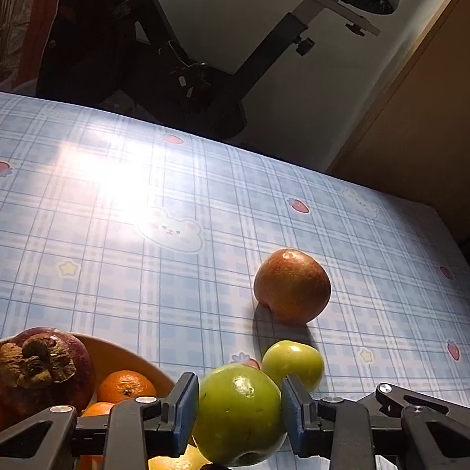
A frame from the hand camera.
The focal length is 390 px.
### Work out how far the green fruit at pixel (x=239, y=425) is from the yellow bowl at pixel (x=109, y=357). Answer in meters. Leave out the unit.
0.124

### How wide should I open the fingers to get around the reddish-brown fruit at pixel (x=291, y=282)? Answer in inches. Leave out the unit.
2.5

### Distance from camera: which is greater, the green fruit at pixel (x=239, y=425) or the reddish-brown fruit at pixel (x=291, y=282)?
reddish-brown fruit

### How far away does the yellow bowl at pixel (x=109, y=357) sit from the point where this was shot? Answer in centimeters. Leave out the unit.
23.5

